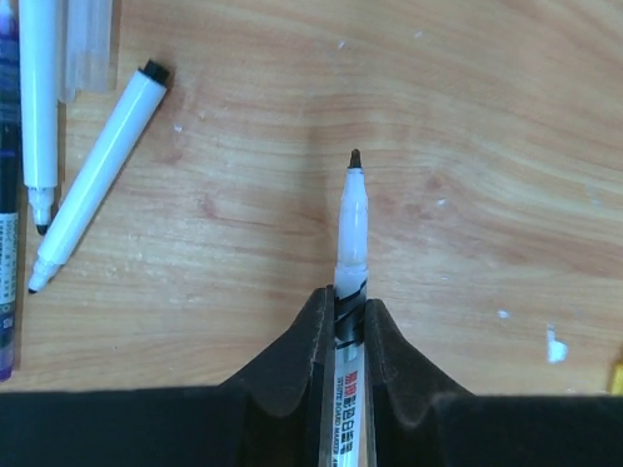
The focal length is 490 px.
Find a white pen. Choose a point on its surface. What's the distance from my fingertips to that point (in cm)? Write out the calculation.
Where the fingertips would meet: at (350, 305), depth: about 14.9 cm
White pen: at (143, 93), depth: about 14.5 cm
Ahead = object depth - fingertip depth = 14.5 - 14.9 = -0.4 cm
Right of the fingertips: about -6.2 cm
Down from the fingertips: about -6.4 cm
Distance = sqrt(ahead^2 + right^2 + down^2) = sqrt((-0.4)^2 + (-6.2)^2 + (-6.4)^2) = 8.9 cm
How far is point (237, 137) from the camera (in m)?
0.160
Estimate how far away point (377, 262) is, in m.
0.176
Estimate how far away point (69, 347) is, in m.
0.169
